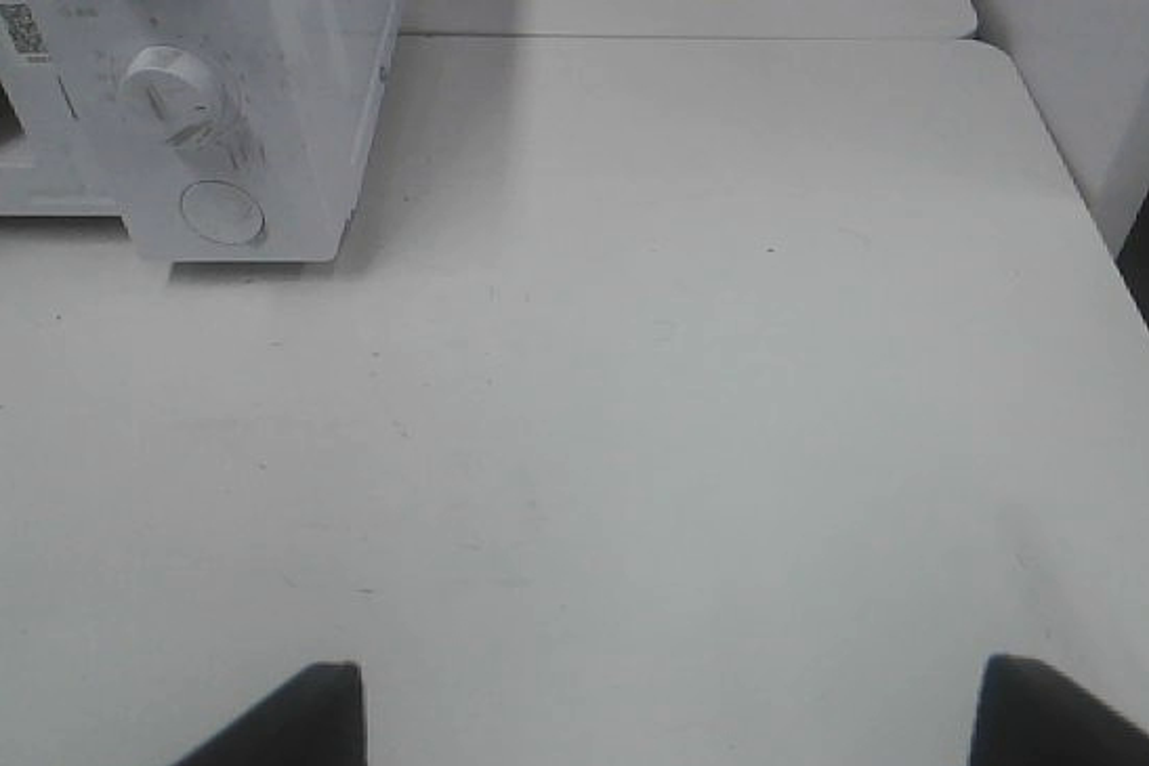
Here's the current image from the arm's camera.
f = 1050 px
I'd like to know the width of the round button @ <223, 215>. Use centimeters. I'd say 3.6 cm.
